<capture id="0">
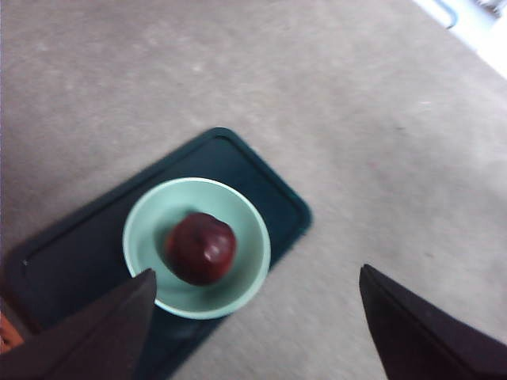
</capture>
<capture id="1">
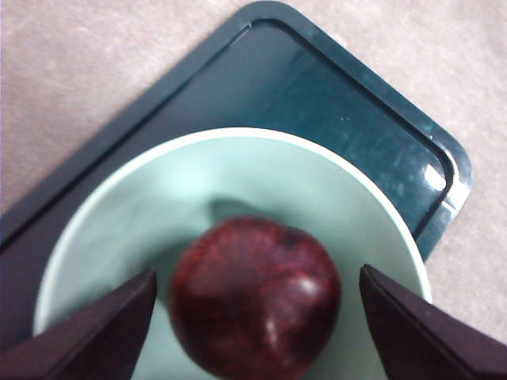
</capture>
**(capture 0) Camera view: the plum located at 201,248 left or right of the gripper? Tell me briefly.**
My answer: left.

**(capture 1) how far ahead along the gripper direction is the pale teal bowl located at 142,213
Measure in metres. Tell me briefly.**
Around 0.021 m forward.

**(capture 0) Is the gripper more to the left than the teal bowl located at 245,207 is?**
no

